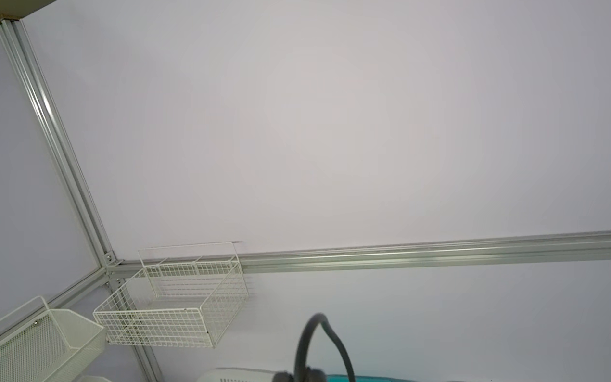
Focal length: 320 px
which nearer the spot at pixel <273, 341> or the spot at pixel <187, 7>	the spot at pixel <187, 7>
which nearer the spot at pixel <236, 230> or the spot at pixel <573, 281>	the spot at pixel <573, 281>
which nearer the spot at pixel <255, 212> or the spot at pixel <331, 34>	the spot at pixel <331, 34>
